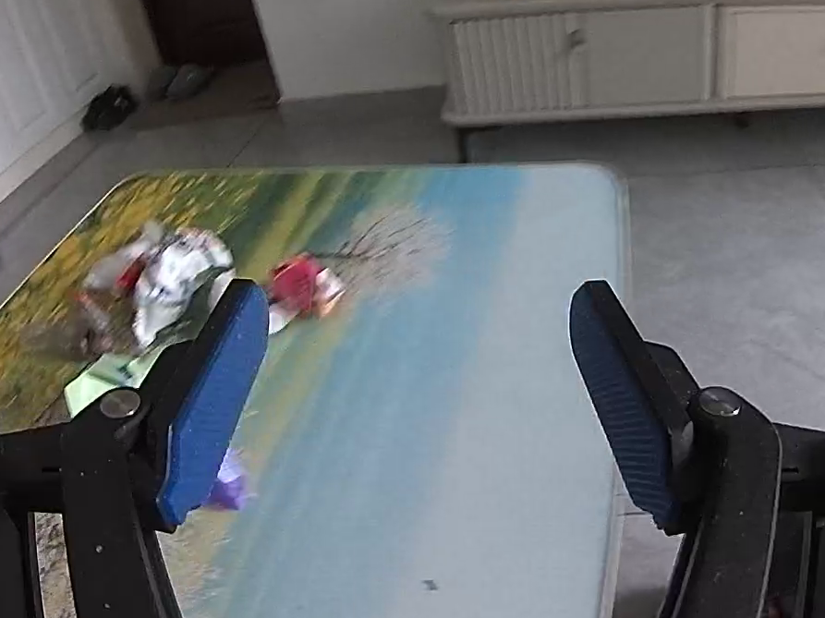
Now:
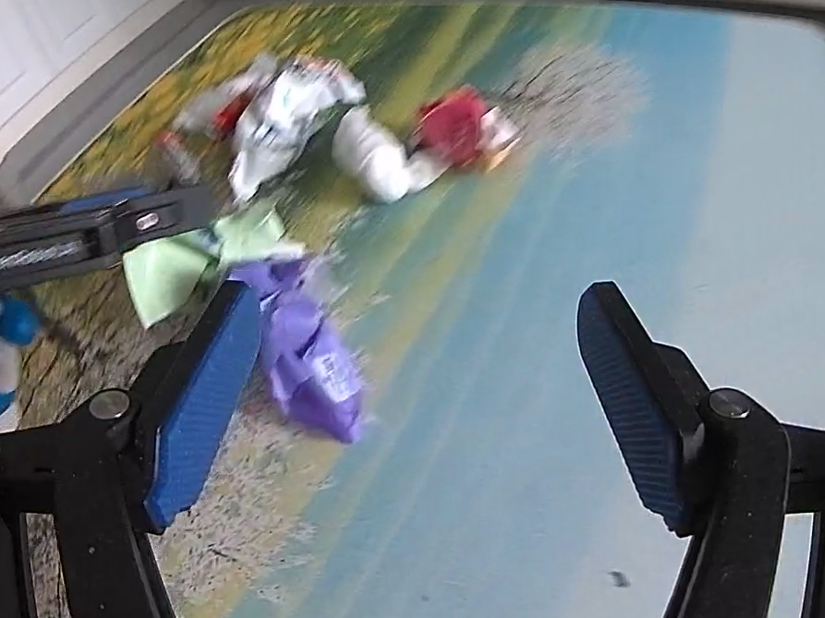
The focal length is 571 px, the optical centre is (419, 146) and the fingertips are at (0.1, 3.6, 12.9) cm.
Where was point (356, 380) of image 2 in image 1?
[238, 468]
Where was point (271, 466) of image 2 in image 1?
[185, 531]
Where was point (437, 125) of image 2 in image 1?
[285, 283]
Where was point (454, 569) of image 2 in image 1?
[318, 587]
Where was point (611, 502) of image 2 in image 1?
[418, 532]
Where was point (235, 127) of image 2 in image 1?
[134, 288]
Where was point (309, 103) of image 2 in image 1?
[189, 269]
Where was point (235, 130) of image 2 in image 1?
[134, 291]
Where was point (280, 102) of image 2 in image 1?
[167, 269]
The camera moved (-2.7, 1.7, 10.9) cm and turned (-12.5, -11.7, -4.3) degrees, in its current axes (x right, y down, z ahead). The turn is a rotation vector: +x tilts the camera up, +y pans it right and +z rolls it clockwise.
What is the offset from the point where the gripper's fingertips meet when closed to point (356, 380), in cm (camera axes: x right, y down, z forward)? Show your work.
In image 1: (238, 468)
Lens distortion: too large to triangulate
Depth ≈ 21.6 cm
Right of the camera ≈ -2.6 cm
Down from the camera ≈ 9.4 cm
From the fingertips = (right, down, depth) - fingertips = (-2.6, 9.4, 21.6) - (0.1, 3.6, 12.9) = (-2.7, 5.8, 8.7) cm
Between the fingers? no
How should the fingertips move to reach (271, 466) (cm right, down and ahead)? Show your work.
In image 1: (185, 531)
Lens distortion: too large to triangulate
Depth ≈ 20.3 cm
Right of the camera ≈ -6.1 cm
Down from the camera ≈ 13.2 cm
From the fingertips = (right, down, depth) - fingertips = (-6.1, 13.2, 20.3) - (0.1, 3.6, 12.9) = (-6.2, 9.6, 7.4) cm
Between the fingers? no
